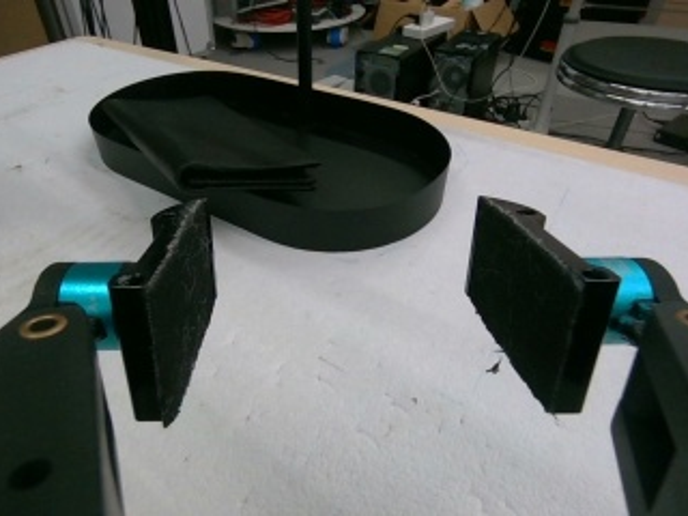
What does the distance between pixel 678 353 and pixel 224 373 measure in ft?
0.58

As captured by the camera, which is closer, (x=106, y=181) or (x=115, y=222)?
(x=115, y=222)

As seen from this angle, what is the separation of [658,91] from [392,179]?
770 millimetres

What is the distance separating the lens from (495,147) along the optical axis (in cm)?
38.4

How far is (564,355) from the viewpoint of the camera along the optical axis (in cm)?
8.1

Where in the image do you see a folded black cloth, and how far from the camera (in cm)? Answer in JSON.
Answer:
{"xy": [220, 155], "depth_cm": 26.9}

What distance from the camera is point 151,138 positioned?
0.29 meters

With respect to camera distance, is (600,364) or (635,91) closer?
(600,364)

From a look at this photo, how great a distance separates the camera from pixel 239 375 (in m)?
0.21

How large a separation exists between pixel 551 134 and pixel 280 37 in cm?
178.8

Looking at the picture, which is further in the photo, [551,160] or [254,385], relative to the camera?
[551,160]

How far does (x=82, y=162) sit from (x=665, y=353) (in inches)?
15.54

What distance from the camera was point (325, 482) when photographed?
0.17m

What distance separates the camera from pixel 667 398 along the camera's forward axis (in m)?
0.07

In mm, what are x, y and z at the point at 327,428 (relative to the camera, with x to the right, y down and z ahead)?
(-7, 69, 189)

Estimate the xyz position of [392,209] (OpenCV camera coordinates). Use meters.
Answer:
(0.027, -0.027, 0.266)

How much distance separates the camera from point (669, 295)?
8.4 centimetres

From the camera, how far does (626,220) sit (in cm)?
30.8
